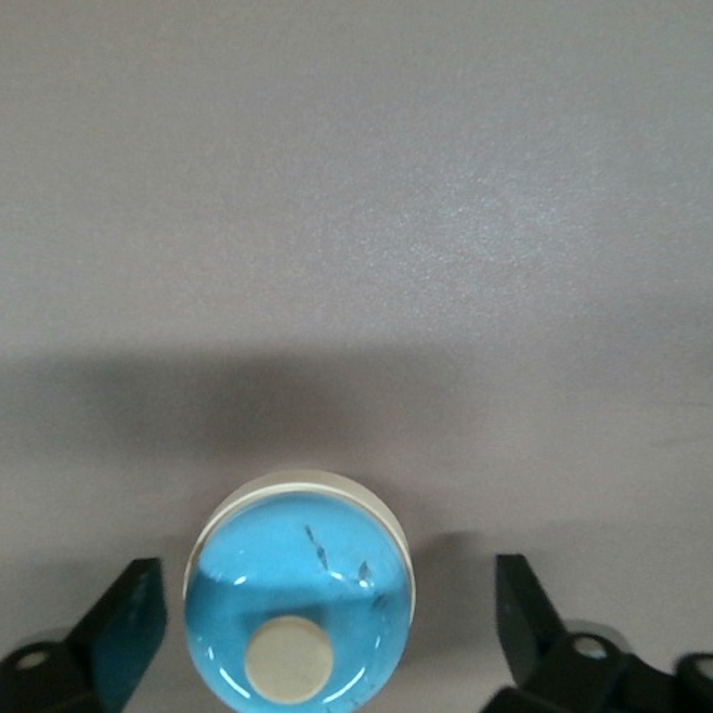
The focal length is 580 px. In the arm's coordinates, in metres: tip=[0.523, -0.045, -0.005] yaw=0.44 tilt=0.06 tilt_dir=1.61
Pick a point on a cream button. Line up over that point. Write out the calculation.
Cream button: at (290, 661)
Where the gripper would land: (329, 568)
Error right in the picture ≈ -0.007 m
Error up in the picture ≈ -0.003 m
Picture right, in the arm's axes = (cos(yaw), sin(yaw)) = (cos(0.44), sin(0.44)) = (0.905, 0.426)
Picture up, in the arm's axes = (-sin(yaw), cos(yaw)) = (-0.426, 0.905)
Move = error right · picture right + error up · picture up = -0.007 · (0.905, 0.426) + (-0.003) · (-0.426, 0.905) = (-0.005, -0.006) m
Goal = tip + move = (0.523, -0.045) + (-0.005, -0.006) = (0.518, -0.051) m
Length of the move = √((-0.005)² + (-0.006)²) = 0.008 m
Lined up to begin with (within 0.02 m)? 0.008 < 0.02, so yes
